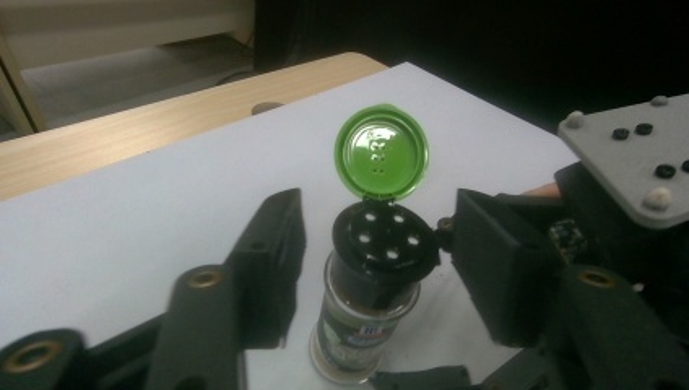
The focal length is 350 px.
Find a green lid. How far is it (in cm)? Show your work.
Pixel: (381, 147)
Endpoints: (335, 151), (426, 151)
Size in pixels = 426 - 335 = 91 px
True size ~ 4.0 cm
Depth = focal length * true size / size in pixels = 350 * 4.0 / 91 = 15.4 cm
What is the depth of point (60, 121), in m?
1.334
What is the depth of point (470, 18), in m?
0.611
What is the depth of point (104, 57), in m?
1.715
